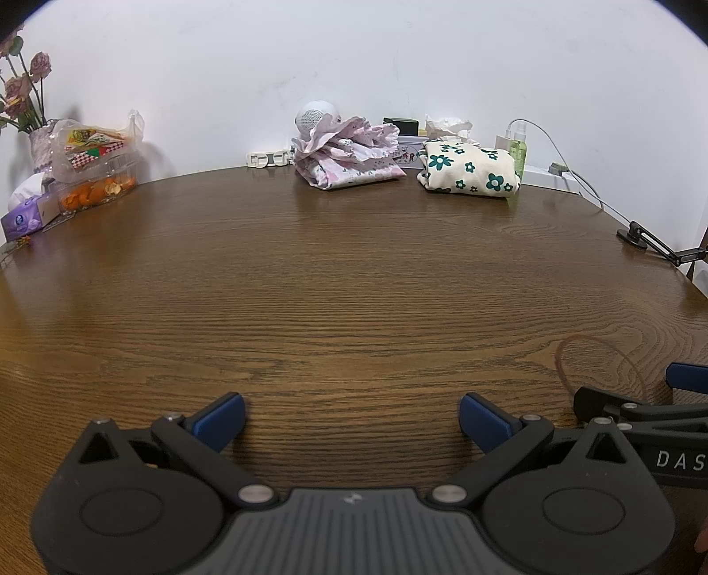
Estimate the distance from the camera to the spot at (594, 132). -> 20.0 inches.
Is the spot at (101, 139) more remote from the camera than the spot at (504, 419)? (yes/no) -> Yes.
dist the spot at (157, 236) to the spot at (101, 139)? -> 15.2 inches.
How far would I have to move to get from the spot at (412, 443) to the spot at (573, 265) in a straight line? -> 10.4 inches.
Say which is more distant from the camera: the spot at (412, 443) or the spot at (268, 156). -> The spot at (268, 156).
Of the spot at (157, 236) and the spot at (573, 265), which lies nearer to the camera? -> The spot at (573, 265).
